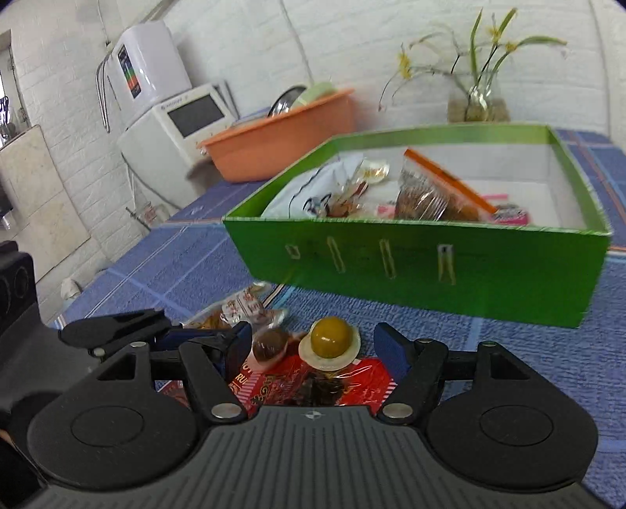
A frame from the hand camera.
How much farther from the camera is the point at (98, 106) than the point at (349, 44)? ~29.7 centimeters
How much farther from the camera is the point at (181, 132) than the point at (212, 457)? ~63.7 centimeters
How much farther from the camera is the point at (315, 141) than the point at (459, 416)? ~43.3 centimeters
